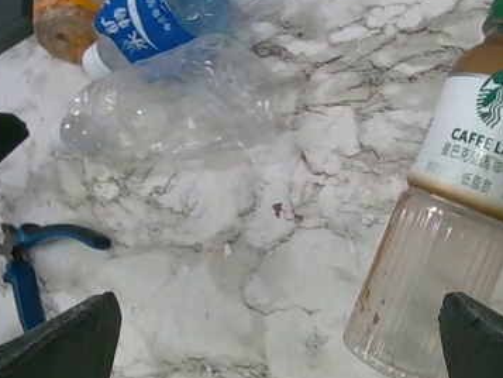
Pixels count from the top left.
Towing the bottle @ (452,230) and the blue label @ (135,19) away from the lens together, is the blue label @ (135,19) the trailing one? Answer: no
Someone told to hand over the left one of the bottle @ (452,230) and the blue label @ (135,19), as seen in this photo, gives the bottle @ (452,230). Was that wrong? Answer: yes
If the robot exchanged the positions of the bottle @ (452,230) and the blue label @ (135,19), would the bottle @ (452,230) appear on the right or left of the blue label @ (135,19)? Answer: left
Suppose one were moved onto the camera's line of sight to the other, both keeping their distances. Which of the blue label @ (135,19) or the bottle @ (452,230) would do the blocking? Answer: the bottle
